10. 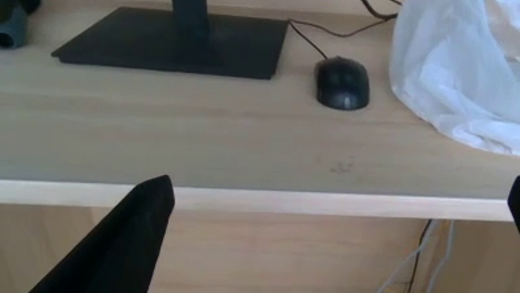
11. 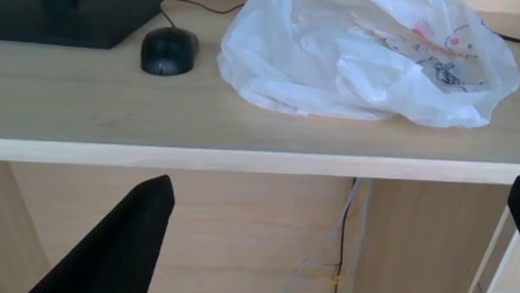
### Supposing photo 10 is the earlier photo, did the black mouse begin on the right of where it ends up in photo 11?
Yes

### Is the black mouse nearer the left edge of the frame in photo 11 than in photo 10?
Yes

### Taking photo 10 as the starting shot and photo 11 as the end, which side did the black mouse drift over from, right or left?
Right

